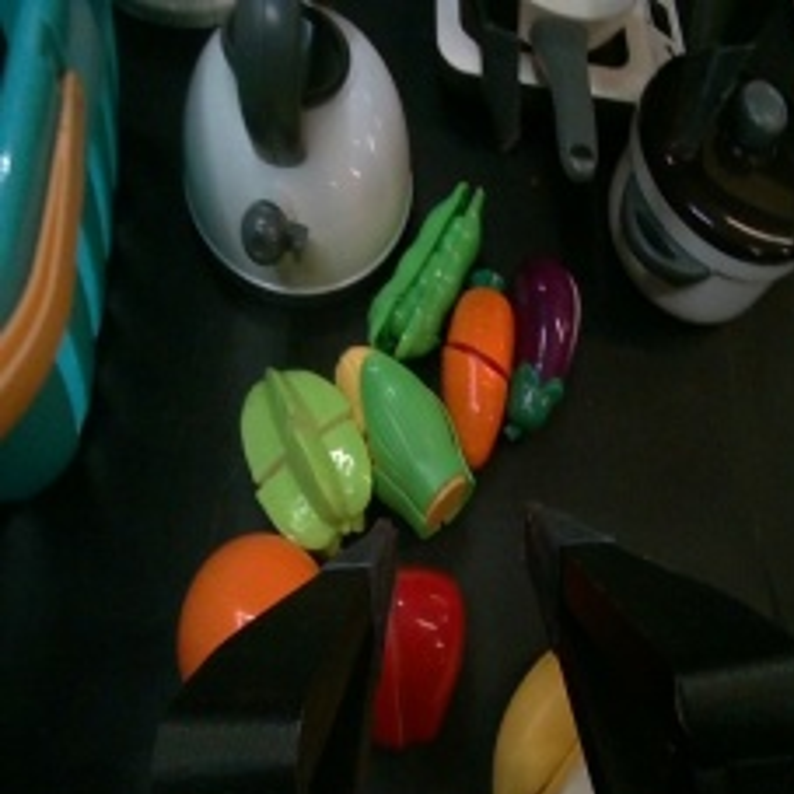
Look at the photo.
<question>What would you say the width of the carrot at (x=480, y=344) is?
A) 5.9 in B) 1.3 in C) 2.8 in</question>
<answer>B</answer>
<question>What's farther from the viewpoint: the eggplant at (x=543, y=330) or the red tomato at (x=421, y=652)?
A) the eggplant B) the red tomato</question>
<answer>A</answer>
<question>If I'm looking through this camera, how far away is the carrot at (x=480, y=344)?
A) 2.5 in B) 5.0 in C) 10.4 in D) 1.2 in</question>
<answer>C</answer>
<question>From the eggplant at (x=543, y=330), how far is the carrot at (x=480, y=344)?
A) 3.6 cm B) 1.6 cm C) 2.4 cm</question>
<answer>A</answer>
